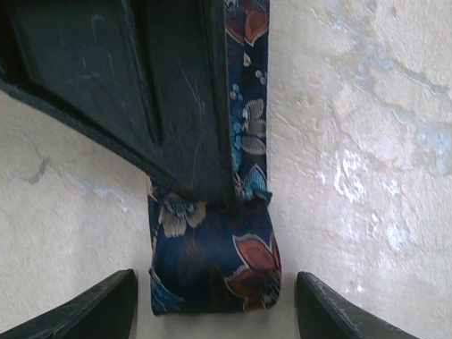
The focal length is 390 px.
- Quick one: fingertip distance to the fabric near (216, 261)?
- 1.9 cm
